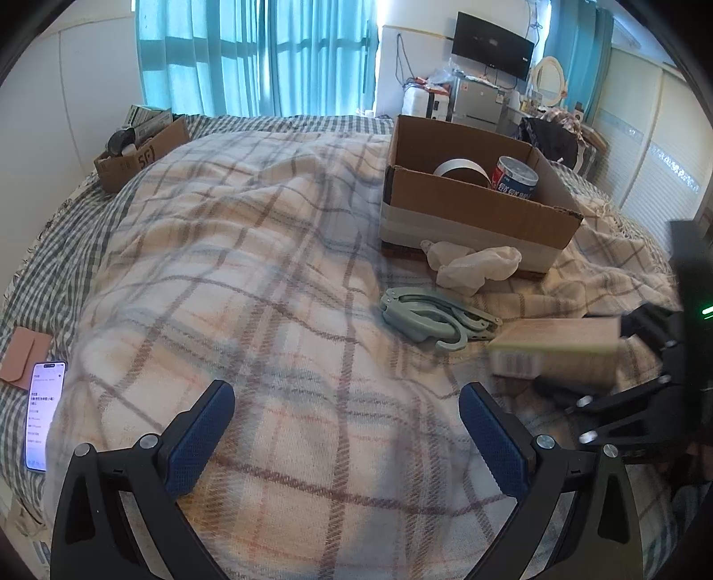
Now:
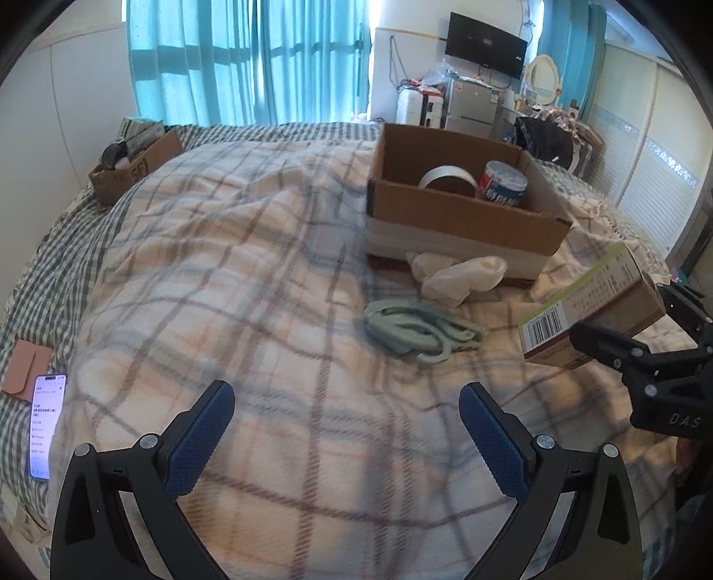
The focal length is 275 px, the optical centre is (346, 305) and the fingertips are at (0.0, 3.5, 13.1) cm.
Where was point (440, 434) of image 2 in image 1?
[460, 422]
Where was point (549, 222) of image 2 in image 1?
[562, 215]
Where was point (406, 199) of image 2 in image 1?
[423, 187]
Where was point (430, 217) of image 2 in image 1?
[447, 206]
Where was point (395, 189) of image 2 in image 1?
[413, 176]
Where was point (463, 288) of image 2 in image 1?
[478, 276]
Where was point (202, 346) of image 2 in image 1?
[221, 326]
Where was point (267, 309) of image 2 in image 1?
[285, 291]
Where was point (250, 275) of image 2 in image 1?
[267, 257]
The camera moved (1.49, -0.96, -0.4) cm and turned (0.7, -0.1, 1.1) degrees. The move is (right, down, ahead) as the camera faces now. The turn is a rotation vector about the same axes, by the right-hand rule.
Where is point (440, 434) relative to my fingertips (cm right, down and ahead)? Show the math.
Match in image 1: (460, 422)
Lens distortion: too large to triangulate
Depth ≈ 16.7 cm
Right of the camera ≈ 6.6 cm
Down from the camera ≈ 9.0 cm
Offset = (right, down, depth) - fingertips = (6.6, 9.0, 16.7) - (0.0, 3.5, 13.1) = (6.6, 5.5, 3.6) cm
If I closed now, would that point be between the fingertips? no
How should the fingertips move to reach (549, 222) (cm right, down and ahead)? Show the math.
Match in image 1: (562, 215)
Lens distortion: too large to triangulate
Depth ≈ 20.2 cm
Right of the camera ≈ 19.6 cm
Down from the camera ≈ -8.0 cm
Offset = (right, down, depth) - fingertips = (19.6, -8.0, 20.2) - (0.0, 3.5, 13.1) = (19.6, -11.5, 7.1) cm
If I closed now, would that point be between the fingertips? no
